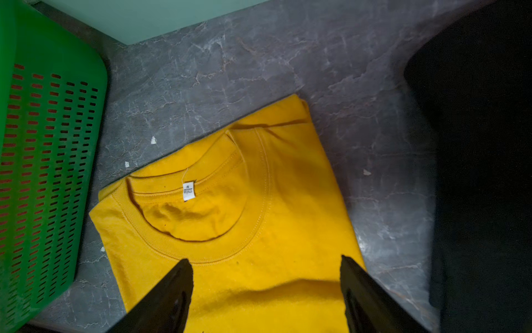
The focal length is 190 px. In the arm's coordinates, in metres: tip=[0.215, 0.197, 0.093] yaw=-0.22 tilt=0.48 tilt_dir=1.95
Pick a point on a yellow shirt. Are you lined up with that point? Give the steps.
Yellow shirt: pixel (263, 234)
Where the gripper would land: (287, 219)
Offset right in the image ≈ -0.023 m
Offset up in the image ≈ -0.016 m
Image right, in the arm's axes = (cos(yaw), sin(yaw)) = (cos(-0.22), sin(-0.22)) = (0.976, -0.218)
Image up, in the arm's axes = (-sin(yaw), cos(yaw)) = (0.218, 0.976)
Move = offset right · image right + offset up · image up = -0.023 · (0.976, -0.218) + (-0.016) · (0.218, 0.976) = (-0.026, -0.011) m
New position = tip + move = (0.215, 0.197) + (-0.026, -0.011) = (0.189, 0.186) m
Length of the move = √((-0.026)² + (-0.011)²) = 0.028 m
Lined up (within 0.02 m)? 0.028 ≥ 0.02, so no
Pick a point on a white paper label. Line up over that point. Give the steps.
White paper label: pixel (189, 194)
Where the gripper would land: (287, 219)
Offset right in the image ≈ -0.099 m
Offset up in the image ≈ 0.014 m
Image right, in the arm's axes = (cos(yaw), sin(yaw)) = (cos(-0.22), sin(-0.22)) = (0.976, -0.218)
Image up, in the arm's axes = (-sin(yaw), cos(yaw)) = (0.218, 0.976)
Move = offset right · image right + offset up · image up = -0.099 · (0.976, -0.218) + 0.014 · (0.218, 0.976) = (-0.094, 0.035) m
New position = tip + move = (0.215, 0.197) + (-0.094, 0.035) = (0.121, 0.232) m
Length of the move = √((-0.094)² + 0.035²) = 0.100 m
Already lined up (within 0.02 m)? 0.100 ≥ 0.02, so no
